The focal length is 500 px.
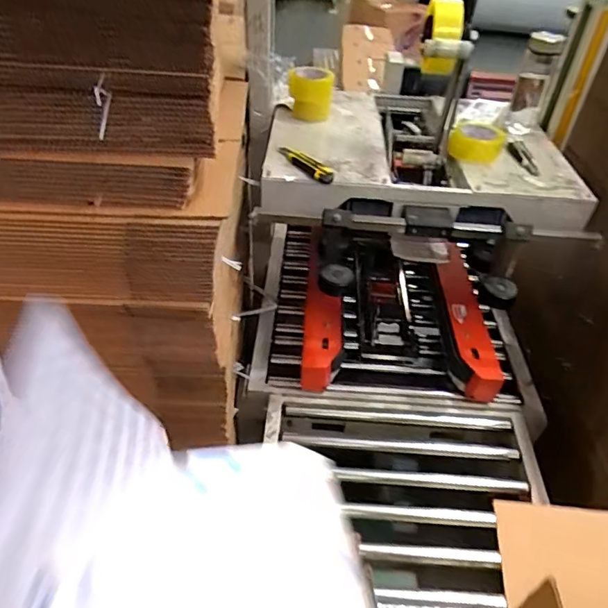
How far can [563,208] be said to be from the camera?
1079 millimetres

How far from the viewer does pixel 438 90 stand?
1.621 metres

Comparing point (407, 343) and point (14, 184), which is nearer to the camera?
point (14, 184)

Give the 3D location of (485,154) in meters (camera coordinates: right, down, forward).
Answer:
(0.457, -0.376, 1.256)

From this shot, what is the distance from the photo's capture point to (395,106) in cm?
156.4

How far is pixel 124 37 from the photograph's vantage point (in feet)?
2.086

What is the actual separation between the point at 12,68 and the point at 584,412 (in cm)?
141.9

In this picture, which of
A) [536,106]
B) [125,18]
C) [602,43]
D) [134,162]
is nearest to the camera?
[125,18]

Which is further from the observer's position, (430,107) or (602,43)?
(430,107)

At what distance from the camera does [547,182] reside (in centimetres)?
111.1

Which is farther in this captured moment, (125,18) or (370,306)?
(370,306)

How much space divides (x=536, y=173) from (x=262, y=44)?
0.807m

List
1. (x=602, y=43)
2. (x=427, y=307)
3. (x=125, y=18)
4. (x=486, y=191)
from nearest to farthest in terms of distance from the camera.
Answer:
(x=125, y=18) < (x=486, y=191) < (x=602, y=43) < (x=427, y=307)

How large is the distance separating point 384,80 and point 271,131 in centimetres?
149.1

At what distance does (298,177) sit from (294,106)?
0.457 metres

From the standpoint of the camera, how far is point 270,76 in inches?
55.87

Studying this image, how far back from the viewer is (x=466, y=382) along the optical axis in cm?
130.0

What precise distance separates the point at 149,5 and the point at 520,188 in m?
0.828

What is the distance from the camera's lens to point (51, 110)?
68.7 cm

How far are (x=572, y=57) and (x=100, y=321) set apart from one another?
1.211m

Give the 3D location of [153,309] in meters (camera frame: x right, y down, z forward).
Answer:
(-0.255, 0.009, 0.844)

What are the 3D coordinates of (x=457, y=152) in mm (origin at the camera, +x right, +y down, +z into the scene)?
(402, -397, 1306)

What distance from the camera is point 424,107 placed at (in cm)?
154.5
